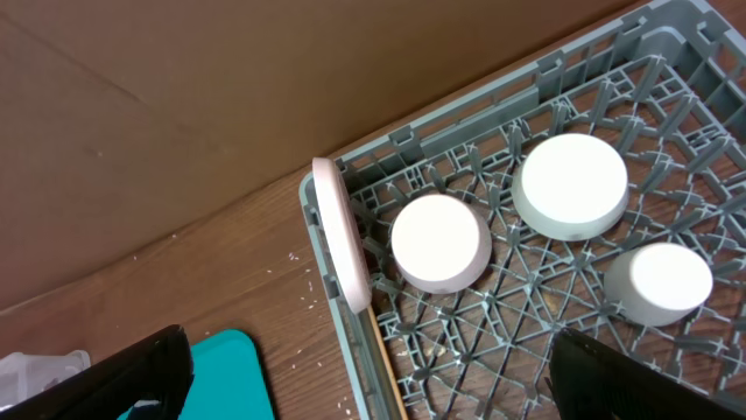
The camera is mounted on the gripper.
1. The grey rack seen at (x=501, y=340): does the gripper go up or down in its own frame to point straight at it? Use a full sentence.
For pointing at the grey rack seen at (x=501, y=340), the required vertical shift in the end effector's frame is down.
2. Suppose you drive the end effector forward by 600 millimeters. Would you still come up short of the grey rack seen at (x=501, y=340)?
no
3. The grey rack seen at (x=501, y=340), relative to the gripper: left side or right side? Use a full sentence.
With respect to the fingers, the grey rack seen at (x=501, y=340) is located on the right.
